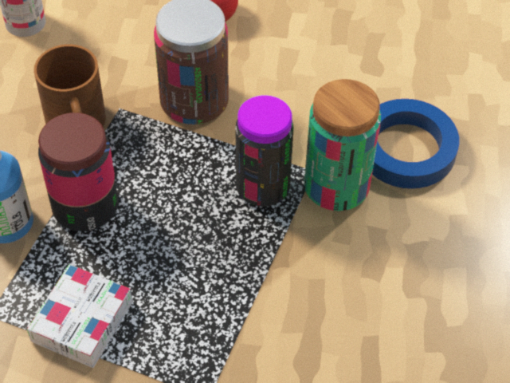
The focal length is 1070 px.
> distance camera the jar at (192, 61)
46.7 in, roughly.
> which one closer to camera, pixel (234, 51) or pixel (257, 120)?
Pixel (257, 120) is nearer.
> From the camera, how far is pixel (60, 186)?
About 44.0 in from the camera.
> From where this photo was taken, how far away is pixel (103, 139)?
Looks like 43.5 in.
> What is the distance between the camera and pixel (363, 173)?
Looks like 45.6 in.
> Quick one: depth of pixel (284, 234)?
Somewhere near 46.7 in.
